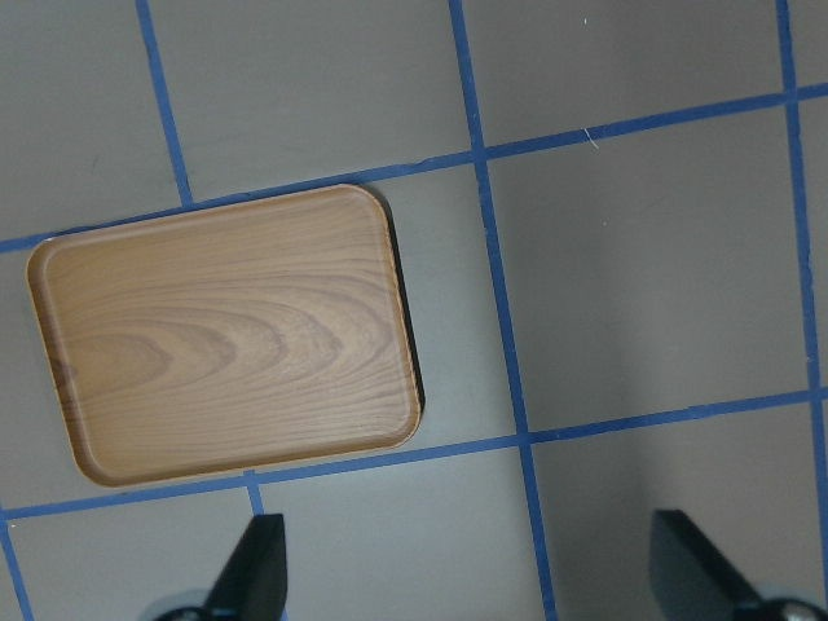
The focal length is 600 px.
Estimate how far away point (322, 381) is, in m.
0.508
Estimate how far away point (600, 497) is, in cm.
51.4
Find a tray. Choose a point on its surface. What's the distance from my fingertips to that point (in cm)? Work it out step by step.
Where the fingertips would meet: pixel (463, 527), depth ≈ 16.0 cm
Tray: pixel (225, 337), depth ≈ 50.7 cm
Ahead = object depth − fingertip depth = 50.7 − 16.0 = 34.7 cm
Right of the fingertips ≈ -17.6 cm
Down from the fingertips ≈ -3.5 cm
Total distance = √(ahead² + right² + down²) = √(34.7² + (-17.6)² + (-3.5)²) = 39.1 cm
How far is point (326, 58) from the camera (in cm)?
47.0
